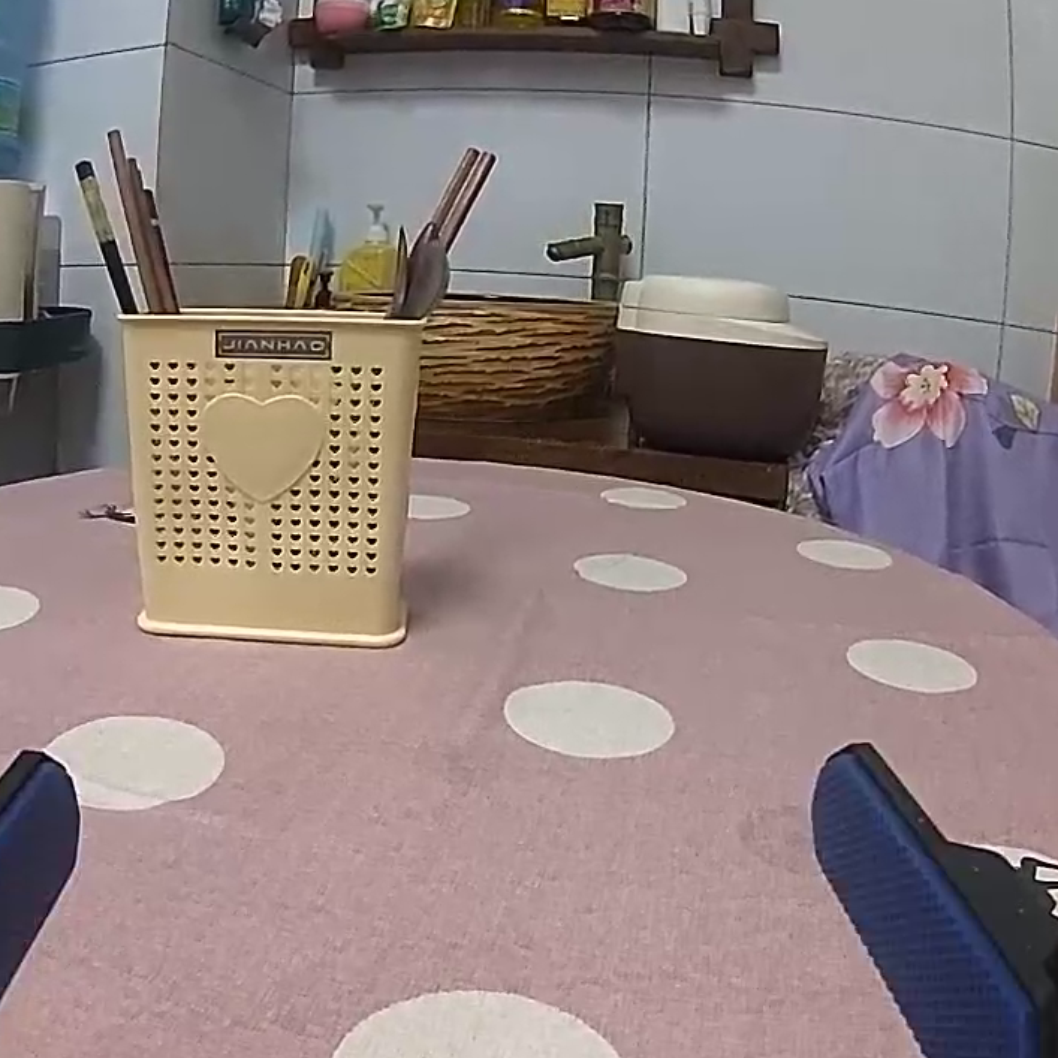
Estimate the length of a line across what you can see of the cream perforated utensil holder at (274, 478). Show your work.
True span ≈ 13.3 cm
Opposite edges: (131, 466), (407, 483)
Apparent span = √((407 − 131)² + (483 − 466)²) = 277 px
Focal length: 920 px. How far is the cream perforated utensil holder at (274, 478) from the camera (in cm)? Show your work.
Depth = focal length × true span / apparent span = 920 × 13.3 / 277 = 44.2 cm
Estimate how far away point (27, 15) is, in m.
1.04
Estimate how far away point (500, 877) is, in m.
0.27
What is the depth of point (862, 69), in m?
1.23
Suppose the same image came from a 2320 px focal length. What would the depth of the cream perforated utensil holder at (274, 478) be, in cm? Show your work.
Depth = focal length × true span / apparent span = 2320 × 13.3 / 277 = 111.4 cm
